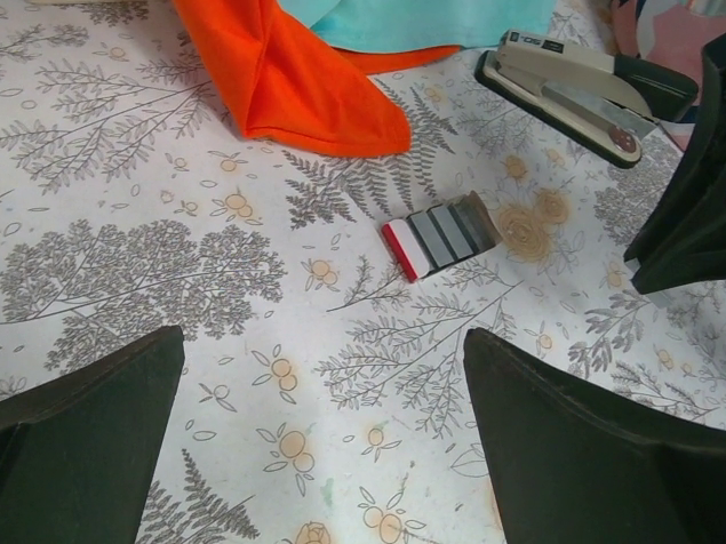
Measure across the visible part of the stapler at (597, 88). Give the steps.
True size: about 13.5 cm
Endpoints: (506, 32), (654, 123)
Apparent size = sqrt((654 - 506)^2 + (123 - 32)^2) = 174 px
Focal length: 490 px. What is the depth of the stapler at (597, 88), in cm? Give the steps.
Depth = focal length * true size / apparent size = 490 * 13.5 / 174 = 38.0 cm
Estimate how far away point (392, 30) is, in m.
0.36
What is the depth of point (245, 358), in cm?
24.1
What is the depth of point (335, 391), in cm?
24.9
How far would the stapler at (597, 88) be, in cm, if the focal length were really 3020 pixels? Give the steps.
Depth = focal length * true size / apparent size = 3020 * 13.5 / 174 = 234.3 cm
